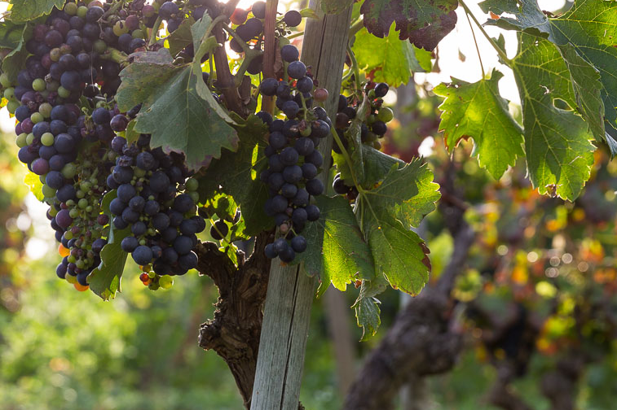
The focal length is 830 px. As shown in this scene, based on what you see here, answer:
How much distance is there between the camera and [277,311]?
5.26ft

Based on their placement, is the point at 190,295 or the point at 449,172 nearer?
the point at 449,172

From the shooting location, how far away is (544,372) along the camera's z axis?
8.09 metres

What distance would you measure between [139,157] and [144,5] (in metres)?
0.31

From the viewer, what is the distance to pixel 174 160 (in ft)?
4.64

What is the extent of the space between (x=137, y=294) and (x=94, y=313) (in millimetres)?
672

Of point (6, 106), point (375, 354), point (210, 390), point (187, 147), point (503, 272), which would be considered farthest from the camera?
point (210, 390)

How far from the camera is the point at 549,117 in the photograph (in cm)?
151

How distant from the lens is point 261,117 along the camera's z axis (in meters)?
1.45

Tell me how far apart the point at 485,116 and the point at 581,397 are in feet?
31.6

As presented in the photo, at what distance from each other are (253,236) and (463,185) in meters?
4.38

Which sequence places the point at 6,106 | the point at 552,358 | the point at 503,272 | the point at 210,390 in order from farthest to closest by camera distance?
the point at 210,390, the point at 552,358, the point at 503,272, the point at 6,106

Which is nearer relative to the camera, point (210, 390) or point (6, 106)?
point (6, 106)

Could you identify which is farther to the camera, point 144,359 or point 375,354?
point 144,359

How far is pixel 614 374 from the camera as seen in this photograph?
12.0 meters

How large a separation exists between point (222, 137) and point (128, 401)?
8651 mm

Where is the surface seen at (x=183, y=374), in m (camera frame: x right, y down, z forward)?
(-1.75, 2.40, 12.02)

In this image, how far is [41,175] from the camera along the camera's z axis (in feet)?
4.98

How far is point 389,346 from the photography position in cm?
402

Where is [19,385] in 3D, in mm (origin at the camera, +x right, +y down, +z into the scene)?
(-3789, 2375, 11387)

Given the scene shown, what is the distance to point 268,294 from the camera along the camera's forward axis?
1625 mm

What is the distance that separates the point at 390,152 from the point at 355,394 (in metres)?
1.91

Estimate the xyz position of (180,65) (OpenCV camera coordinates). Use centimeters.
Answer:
(-20, -22, 134)
